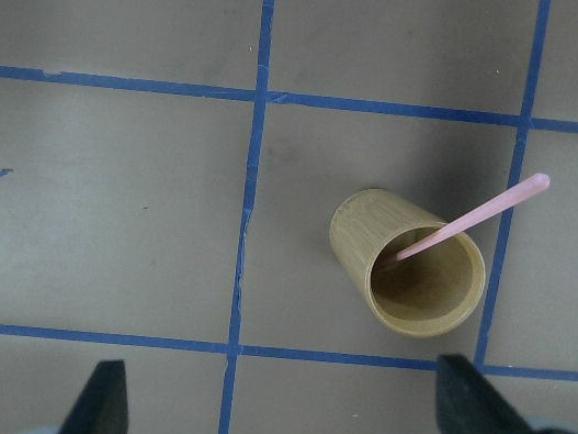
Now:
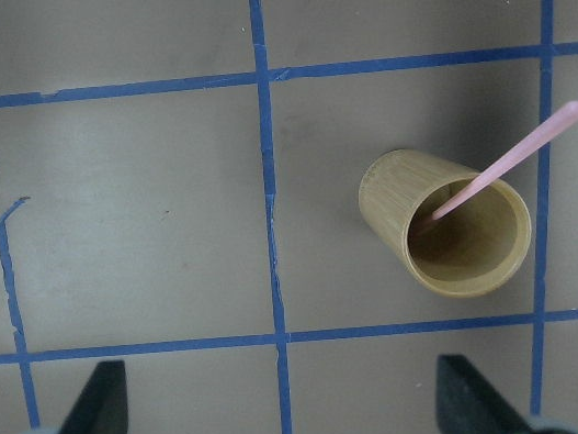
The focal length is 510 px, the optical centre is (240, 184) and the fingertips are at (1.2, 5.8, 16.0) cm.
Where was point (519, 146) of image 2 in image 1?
[486, 205]
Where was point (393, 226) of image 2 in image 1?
[359, 259]
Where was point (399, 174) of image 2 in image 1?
[373, 211]
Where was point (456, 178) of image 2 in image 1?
[425, 224]
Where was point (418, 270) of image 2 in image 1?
[376, 304]
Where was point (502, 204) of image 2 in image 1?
[462, 256]
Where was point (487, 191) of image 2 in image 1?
[450, 242]
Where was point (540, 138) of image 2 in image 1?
[505, 202]
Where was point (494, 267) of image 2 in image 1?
[445, 313]
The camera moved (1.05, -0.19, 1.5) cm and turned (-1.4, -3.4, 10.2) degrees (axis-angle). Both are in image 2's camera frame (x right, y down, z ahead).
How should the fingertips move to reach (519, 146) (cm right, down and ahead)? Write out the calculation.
Same point in image 1: (486, 205)
Lens distortion: small
With the camera's turn undone = (486, 205) rotated by (1.4, 3.4, -10.2) degrees = (523, 145)
Disparity in x = 523 - 519 = 4 px, too small to triangulate
Estimated depth ≈ 26.2 cm
Right of the camera = (x - centre x) · depth / focal length = (519 - 240) · 26.2 / 510 = 14.3 cm
Down from the camera = (y - centre y) · depth / focal length = (146 - 184) · 26.2 / 510 = -2.0 cm
Offset = (right, down, depth) - fingertips = (14.3, -2.0, 26.2) - (1.2, 5.8, 16.0) = (13.1, -7.8, 10.2) cm
If I closed now, would that point be between the fingertips? no
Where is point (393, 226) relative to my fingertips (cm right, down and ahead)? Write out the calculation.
Same point in image 1: (359, 259)
Lens distortion: small
With the camera's turn undone = (359, 259) rotated by (1.4, 3.4, -10.2) degrees = (401, 222)
Disparity in x = 401 - 393 = 8 px, too small to triangulate
Estimated depth ≈ 34.8 cm
Right of the camera = (x - centre x) · depth / focal length = (393 - 240) · 34.8 / 510 = 10.4 cm
Down from the camera = (y - centre y) · depth / focal length = (226 - 184) · 34.8 / 510 = 2.9 cm
Offset = (right, down, depth) - fingertips = (10.4, 2.9, 34.8) - (1.2, 5.8, 16.0) = (9.2, -2.9, 18.8) cm
If I closed now, would that point be between the fingertips? no
